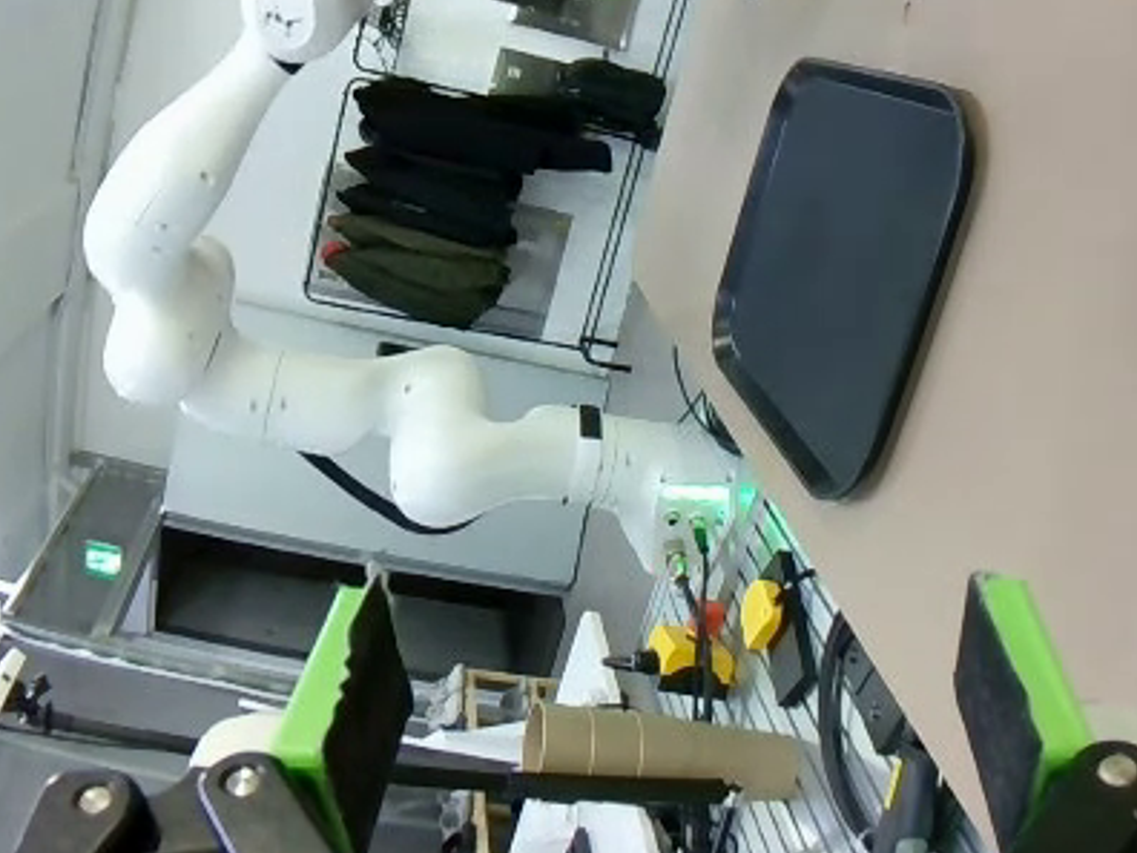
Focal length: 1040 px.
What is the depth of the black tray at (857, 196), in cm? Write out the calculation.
True size ≈ 26.6 cm
Opposite edges: (782, 452), (893, 75)
Apparent size = sqrt((893 - 782)^2 + (452 - 75)^2) = 393 px
Depth = focal length * true size / apparent size = 1040 * 26.6 / 393 = 70.4 cm
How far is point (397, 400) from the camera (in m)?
1.104
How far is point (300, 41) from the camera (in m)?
0.815
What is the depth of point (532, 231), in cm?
459.0
